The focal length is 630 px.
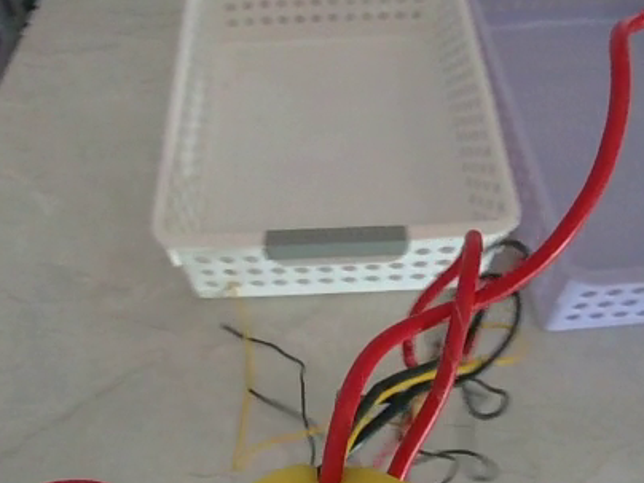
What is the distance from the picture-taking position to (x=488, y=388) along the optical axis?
37.8 cm

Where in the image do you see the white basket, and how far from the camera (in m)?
[335, 106], 0.518 m

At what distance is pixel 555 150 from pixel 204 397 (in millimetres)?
318

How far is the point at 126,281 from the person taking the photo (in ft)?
1.420

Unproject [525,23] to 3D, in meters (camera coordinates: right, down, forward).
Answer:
(0.184, -0.197, 0.570)

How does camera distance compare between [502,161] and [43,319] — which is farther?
[43,319]

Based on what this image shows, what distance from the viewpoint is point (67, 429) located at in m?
0.373

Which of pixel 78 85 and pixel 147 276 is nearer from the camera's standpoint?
pixel 147 276

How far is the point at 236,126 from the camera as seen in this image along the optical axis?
0.508m

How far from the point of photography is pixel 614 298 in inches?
14.13

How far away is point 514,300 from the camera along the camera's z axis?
0.410 meters

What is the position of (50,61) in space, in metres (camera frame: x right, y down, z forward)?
(-0.247, -0.163, 0.574)

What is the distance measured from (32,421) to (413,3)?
43.7cm

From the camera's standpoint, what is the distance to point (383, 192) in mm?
464

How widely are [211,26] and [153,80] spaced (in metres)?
0.071

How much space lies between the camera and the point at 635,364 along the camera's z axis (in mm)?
383

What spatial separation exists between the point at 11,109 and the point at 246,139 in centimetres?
21.1

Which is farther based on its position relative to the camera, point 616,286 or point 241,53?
point 241,53
